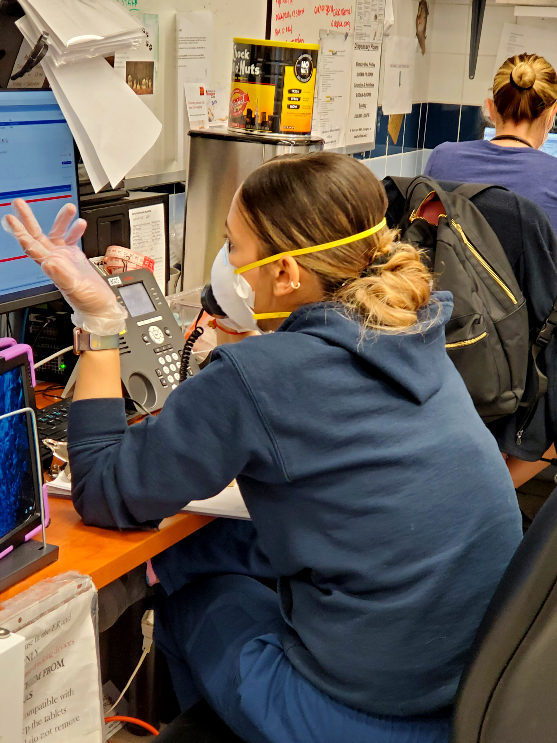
* **depth excess of the paper on monitor at 102,115 over the yellow elastic headband at 309,250:** 0.37 metres
* **camera-to-black backpack distance:** 1.89 metres
* **pixel 291,502 camera depth:** 1.30 metres
* **greater camera distance (pixel 540,82, pixel 372,313):** pixel 540,82
* **pixel 377,403 depth (from camera):** 1.28 metres
* **distance between the paper on monitor at 102,115 and pixel 291,502:** 0.71 metres
